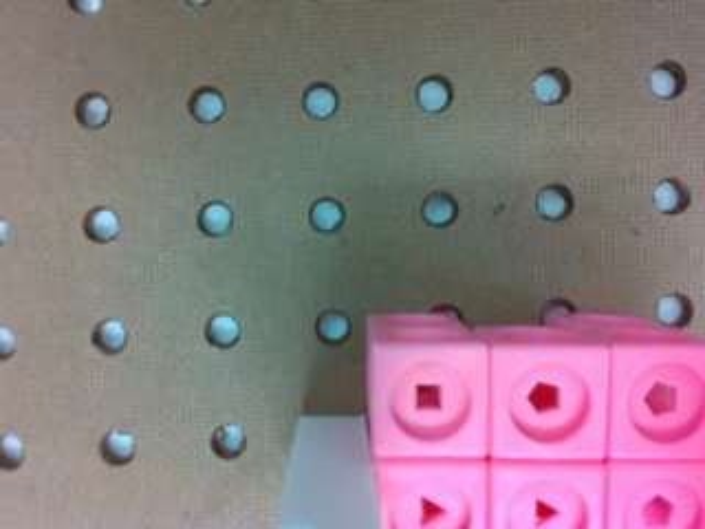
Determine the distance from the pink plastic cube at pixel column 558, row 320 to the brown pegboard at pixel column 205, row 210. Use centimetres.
~7.9 cm

